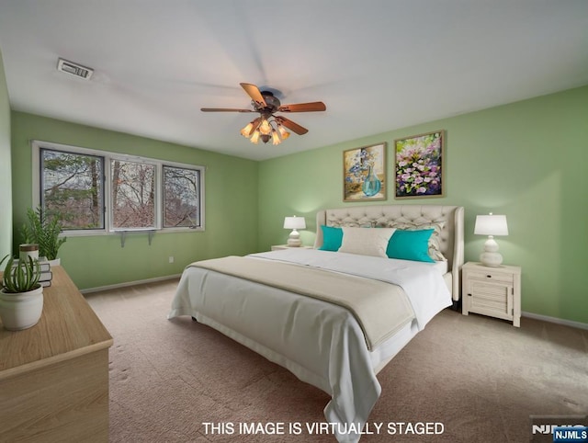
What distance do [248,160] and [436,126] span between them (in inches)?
147

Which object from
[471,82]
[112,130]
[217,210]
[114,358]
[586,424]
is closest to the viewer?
[586,424]

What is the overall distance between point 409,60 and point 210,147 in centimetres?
364

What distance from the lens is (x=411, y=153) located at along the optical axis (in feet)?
11.8

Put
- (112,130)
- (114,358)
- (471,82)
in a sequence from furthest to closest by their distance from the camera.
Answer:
1. (112,130)
2. (471,82)
3. (114,358)

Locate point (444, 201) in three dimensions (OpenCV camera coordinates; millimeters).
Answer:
(2040, -268, 3355)

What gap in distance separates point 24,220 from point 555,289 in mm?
6365

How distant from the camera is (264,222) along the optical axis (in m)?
5.75

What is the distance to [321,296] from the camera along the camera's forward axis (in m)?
1.65

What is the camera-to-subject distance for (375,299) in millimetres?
1659

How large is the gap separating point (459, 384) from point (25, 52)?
421cm

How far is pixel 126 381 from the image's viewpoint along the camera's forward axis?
5.78ft

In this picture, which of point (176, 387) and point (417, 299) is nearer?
point (176, 387)

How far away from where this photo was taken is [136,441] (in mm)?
1303

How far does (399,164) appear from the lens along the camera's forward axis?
12.1 feet

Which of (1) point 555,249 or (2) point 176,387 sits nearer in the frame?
(2) point 176,387

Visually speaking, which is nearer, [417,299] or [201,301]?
[417,299]

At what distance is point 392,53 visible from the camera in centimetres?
203

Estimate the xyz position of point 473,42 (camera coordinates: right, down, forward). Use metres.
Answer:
(1.39, -1.38, 1.91)

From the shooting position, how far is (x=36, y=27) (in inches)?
68.8

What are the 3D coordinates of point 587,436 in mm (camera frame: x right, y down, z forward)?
(1592, 1163, 1340)

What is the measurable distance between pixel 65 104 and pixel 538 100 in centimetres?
543

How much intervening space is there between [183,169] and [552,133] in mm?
5273
